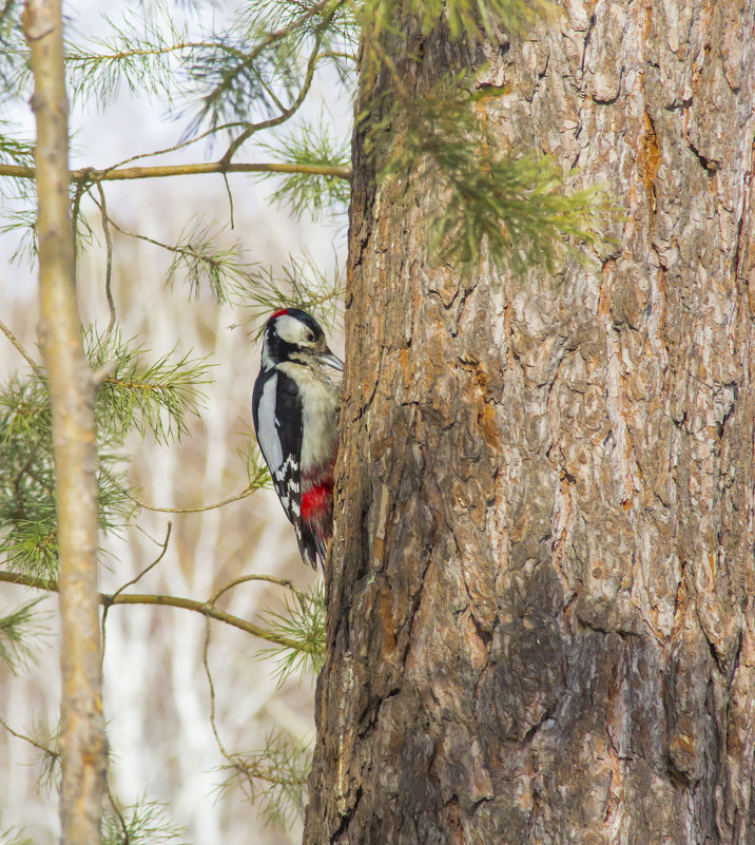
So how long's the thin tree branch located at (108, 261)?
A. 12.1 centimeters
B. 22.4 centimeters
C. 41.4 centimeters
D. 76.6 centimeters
A
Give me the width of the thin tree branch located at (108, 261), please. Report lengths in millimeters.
5 millimeters.
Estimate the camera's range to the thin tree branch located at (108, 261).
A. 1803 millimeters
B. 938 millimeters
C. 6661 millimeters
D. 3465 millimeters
B
